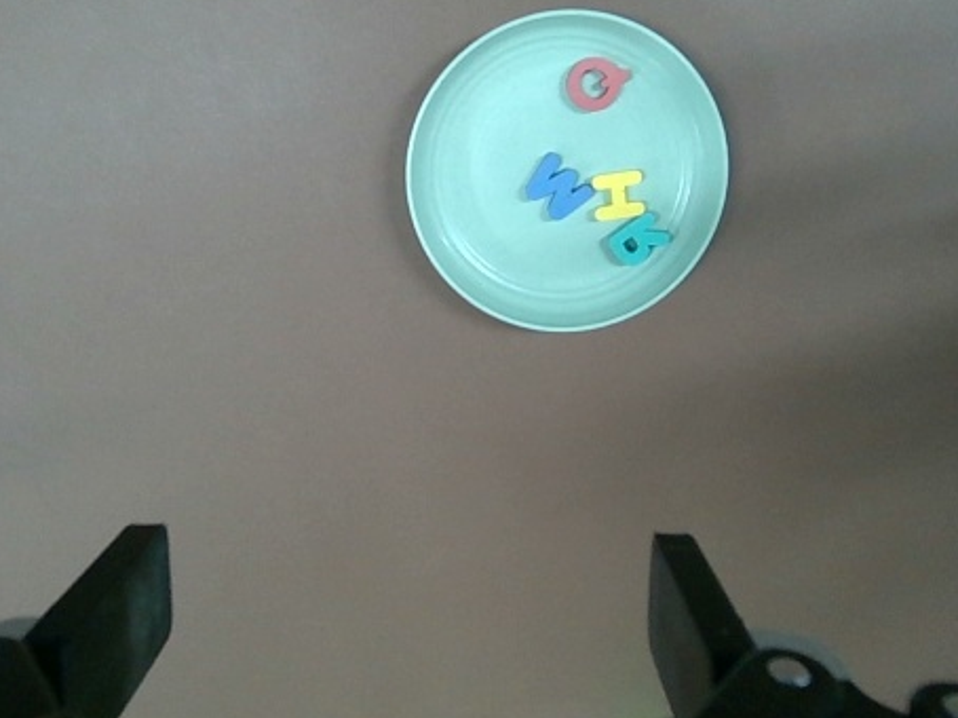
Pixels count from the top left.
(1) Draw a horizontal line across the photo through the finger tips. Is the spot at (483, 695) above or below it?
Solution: below
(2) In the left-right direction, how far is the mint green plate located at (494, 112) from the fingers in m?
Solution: 0.030 m to the right
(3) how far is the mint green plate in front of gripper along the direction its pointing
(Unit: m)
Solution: 0.365 m
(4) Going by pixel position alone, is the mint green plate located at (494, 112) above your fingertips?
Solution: yes
